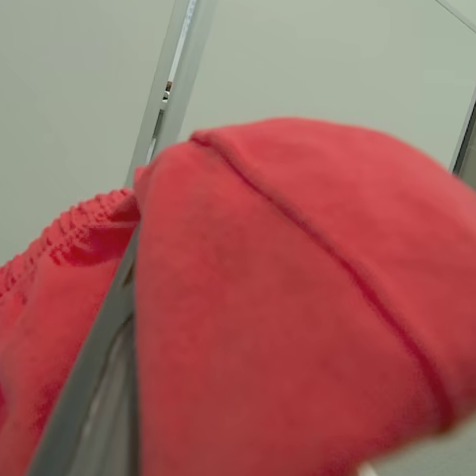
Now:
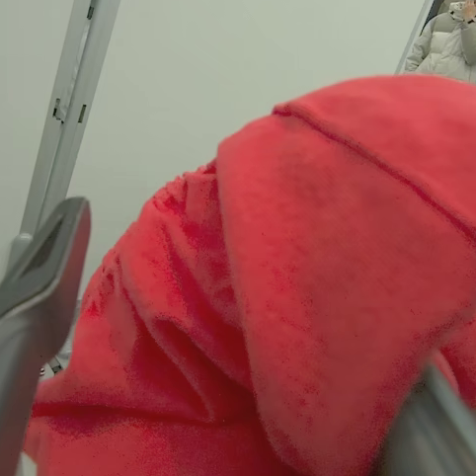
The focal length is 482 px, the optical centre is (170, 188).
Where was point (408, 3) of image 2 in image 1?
[448, 123]
